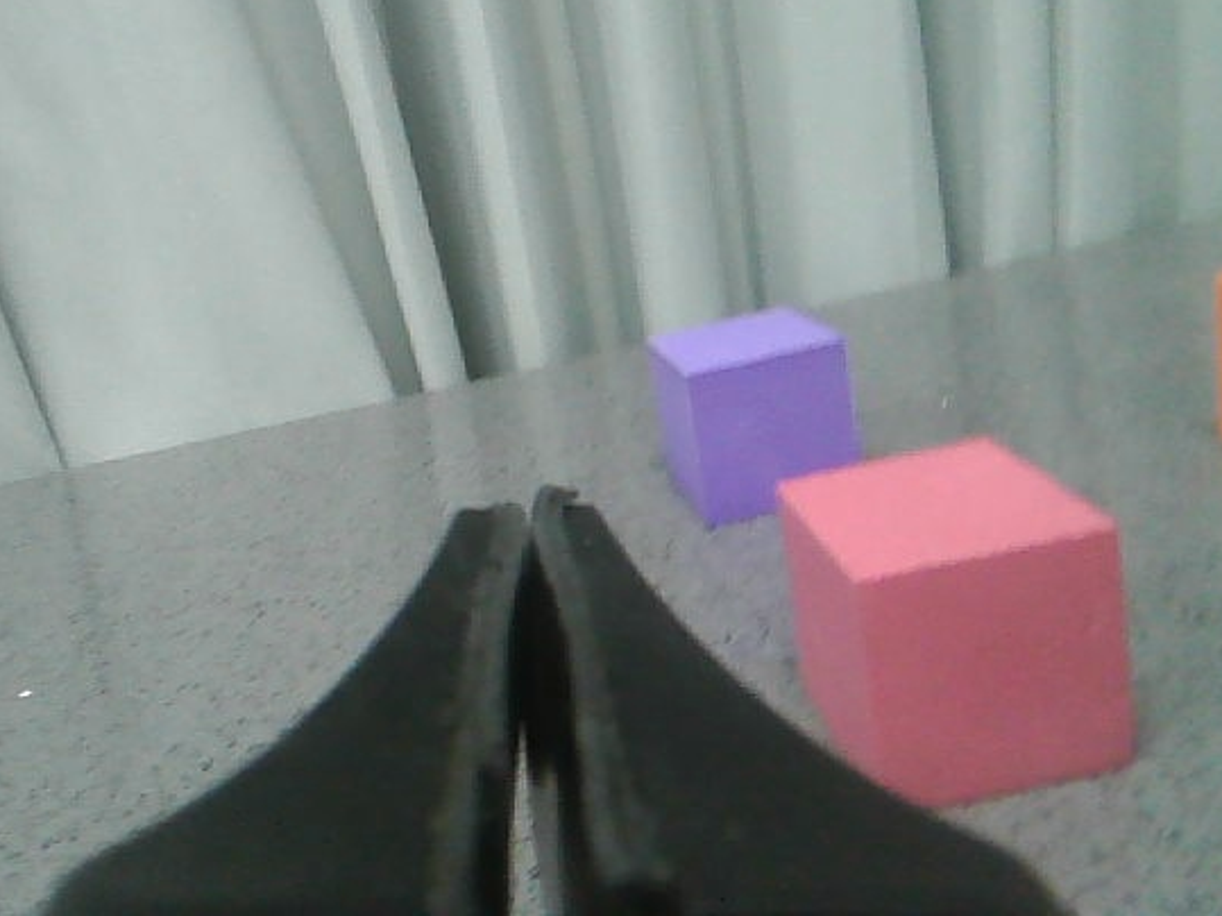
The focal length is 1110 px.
Prompt: If someone looks at this photo as it is, which side, left or right, should they search for the pink cube at (957, 581)?
Response: right

Prompt: A robot must reject the incorrect claim about distance to the camera. Which does it reject: the pink cube at (957, 581) is nearer or the purple cube at (756, 404) is nearer?
Response: the purple cube is nearer

Prompt: Suppose the pink cube at (957, 581) gets flicked horizontally so it leaves the picture as soon as possible. Does it go left or right?
Response: right

